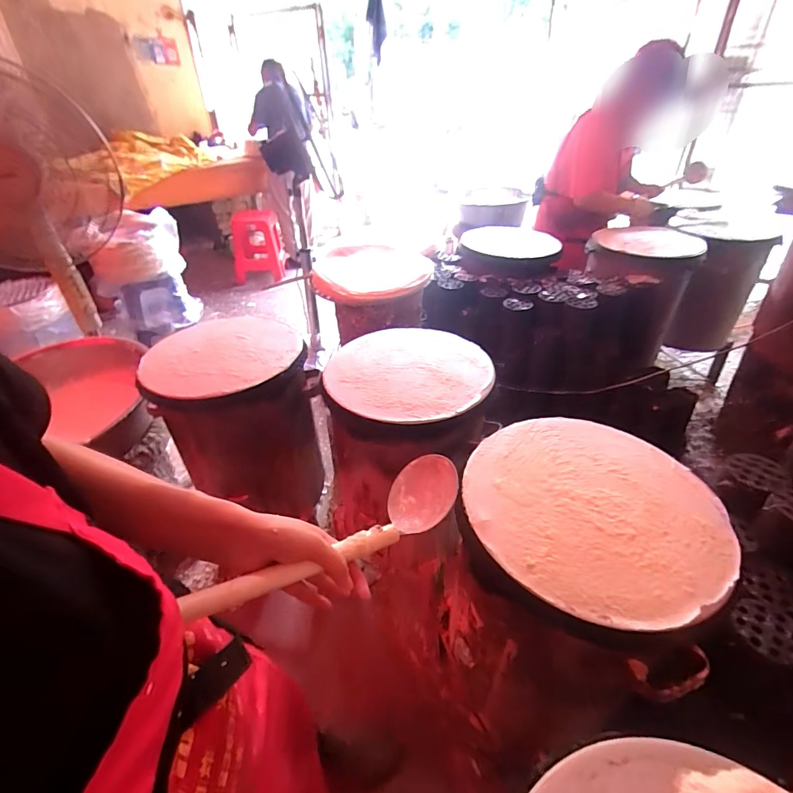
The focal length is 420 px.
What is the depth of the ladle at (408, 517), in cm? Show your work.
Edges: (186, 623), (454, 465)
Actual span: about 31.0 cm
Span in the image = sqrt((454 - 186)^2 + (623 - 465)^2) = 311 px
Depth = focal length * actual span / span in the image = 420 * 31.0 / 311 = 41.9 cm
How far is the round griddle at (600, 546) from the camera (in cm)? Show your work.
Edges: (468, 546), (740, 546)
Actual span: about 42.0 cm
Span in the image = 740 - 468 = 272 px
Depth = focal length * actual span / span in the image = 420 * 42.0 / 272 = 64.9 cm
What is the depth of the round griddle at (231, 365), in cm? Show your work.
Edges: (136, 375), (304, 341)
Actual span: about 42.1 cm
Span in the image = sqrt((304 - 136)^2 + (375 - 341)^2) = 171 px
Depth = focal length * actual span / span in the image = 420 * 42.1 / 171 = 103.4 cm
